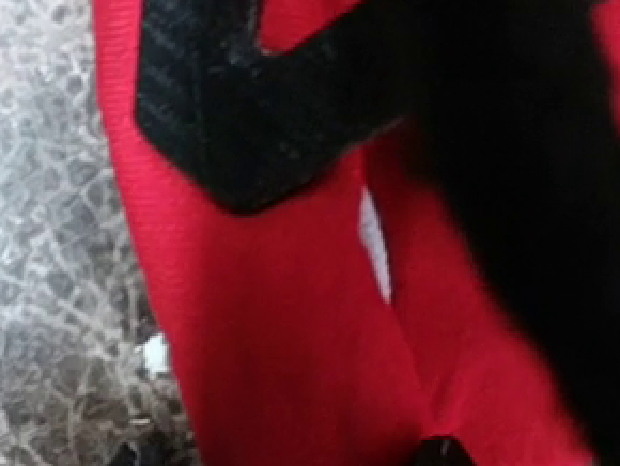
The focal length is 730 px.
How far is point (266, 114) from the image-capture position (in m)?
0.066

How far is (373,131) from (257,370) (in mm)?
33

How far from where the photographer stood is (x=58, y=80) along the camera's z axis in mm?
86

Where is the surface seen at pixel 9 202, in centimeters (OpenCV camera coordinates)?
(-3.8, -0.4, 8.7)

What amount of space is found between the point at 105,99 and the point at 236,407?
3.8 cm

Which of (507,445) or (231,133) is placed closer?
(231,133)

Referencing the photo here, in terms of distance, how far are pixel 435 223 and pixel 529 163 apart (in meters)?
0.016

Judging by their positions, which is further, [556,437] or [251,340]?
[556,437]

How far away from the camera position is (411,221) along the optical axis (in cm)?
9.6

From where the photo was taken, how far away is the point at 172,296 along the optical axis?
0.261ft

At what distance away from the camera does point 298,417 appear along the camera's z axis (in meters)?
0.085

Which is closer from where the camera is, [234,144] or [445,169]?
[234,144]

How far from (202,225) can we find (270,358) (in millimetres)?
17

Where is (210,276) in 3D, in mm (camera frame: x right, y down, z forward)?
(-11, 5, 79)

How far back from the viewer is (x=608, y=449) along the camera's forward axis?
111 mm

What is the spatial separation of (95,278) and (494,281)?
0.177 feet

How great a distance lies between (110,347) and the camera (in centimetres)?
9.2

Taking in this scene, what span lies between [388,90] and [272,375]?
38 millimetres

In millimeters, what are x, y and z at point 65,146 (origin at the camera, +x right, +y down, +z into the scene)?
(-30, -11, 87)

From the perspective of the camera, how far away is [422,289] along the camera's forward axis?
97mm

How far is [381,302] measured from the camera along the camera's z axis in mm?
93
